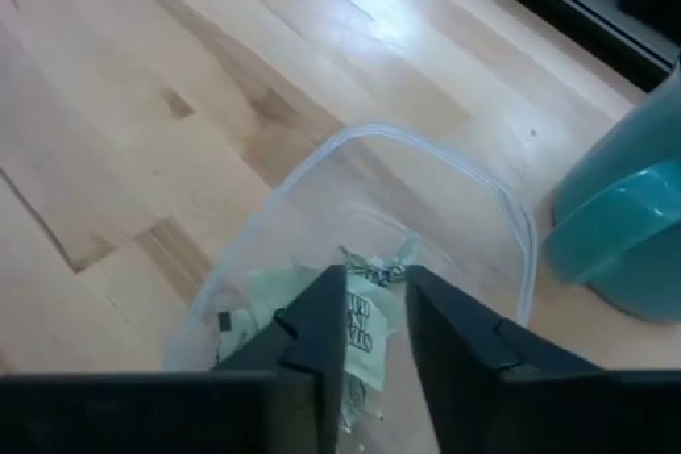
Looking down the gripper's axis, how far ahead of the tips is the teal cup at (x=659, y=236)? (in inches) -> 2.2 in from the fingertips.
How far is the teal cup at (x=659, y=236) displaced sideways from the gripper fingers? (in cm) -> Best guess: 11.0 cm right.
